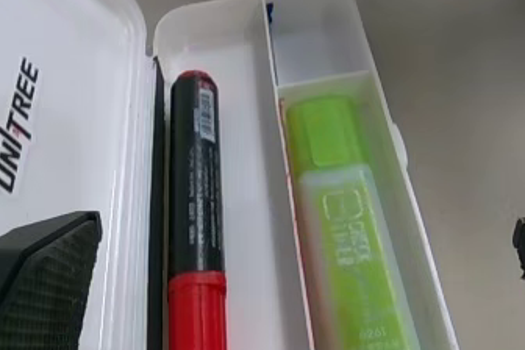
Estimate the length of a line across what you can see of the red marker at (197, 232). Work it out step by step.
Actual size ≈ 1.6 cm
Endpoints: (169, 232), (221, 232)
Size in the image = 221 - 169 = 52 px
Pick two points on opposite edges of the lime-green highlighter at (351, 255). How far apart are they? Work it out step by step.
Actual size ≈ 2.6 cm
Endpoints: (306, 268), (391, 245)
Size in the image = √((391 - 306)² + (268 - 245)²) = 88 px
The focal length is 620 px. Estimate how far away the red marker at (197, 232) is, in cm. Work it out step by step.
Distance = focal length · actual size / size in the image = 620 · 1.6 / 52 = 19.1 cm
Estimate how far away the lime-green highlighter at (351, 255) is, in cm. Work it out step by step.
Distance = focal length · actual size / size in the image = 620 · 2.6 / 88 = 18.3 cm
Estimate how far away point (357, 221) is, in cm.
18.6
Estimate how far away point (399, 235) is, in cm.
18.7
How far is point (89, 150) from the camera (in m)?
0.198
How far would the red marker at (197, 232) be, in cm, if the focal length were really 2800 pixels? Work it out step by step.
Distance = focal length · actual size / size in the image = 2800 · 1.6 / 52 = 86.2 cm
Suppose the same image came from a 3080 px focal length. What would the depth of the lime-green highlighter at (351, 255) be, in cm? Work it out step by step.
Distance = focal length · actual size / size in the image = 3080 · 2.6 / 88 = 91.0 cm
